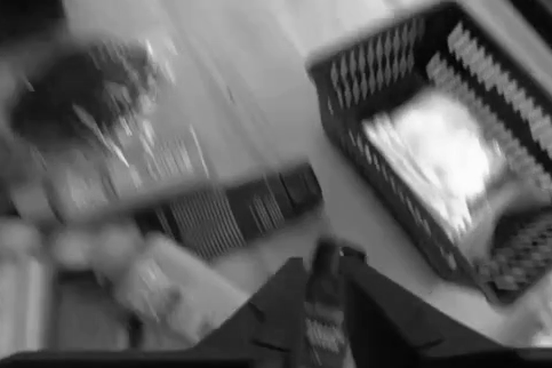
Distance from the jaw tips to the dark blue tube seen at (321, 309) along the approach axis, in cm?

5.6

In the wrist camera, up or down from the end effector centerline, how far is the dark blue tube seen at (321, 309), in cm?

down by 5.5

